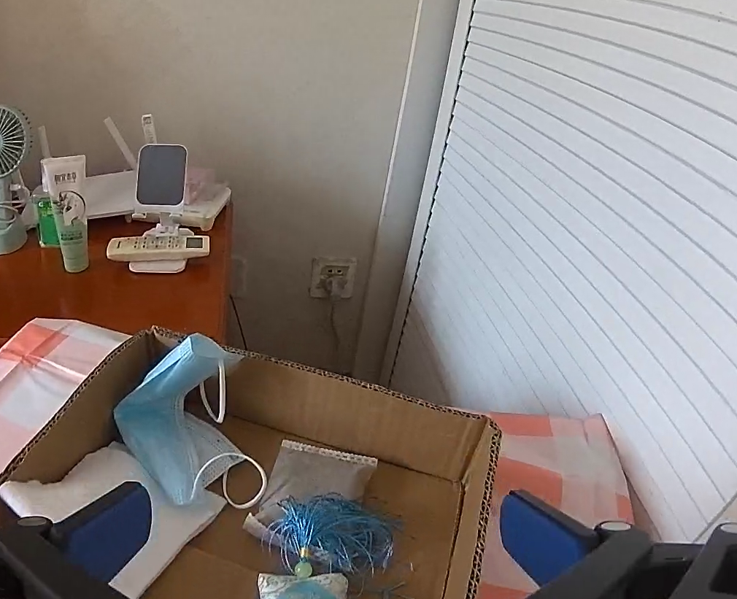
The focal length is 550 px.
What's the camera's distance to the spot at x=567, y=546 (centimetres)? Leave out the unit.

10.1

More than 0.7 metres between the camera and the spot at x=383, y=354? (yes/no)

Yes.

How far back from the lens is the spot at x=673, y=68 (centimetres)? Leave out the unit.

36.2

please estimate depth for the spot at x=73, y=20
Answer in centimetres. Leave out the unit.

67.0

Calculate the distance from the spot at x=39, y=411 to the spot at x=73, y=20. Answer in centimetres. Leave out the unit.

64.0

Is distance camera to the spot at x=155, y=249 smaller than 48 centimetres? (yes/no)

No.

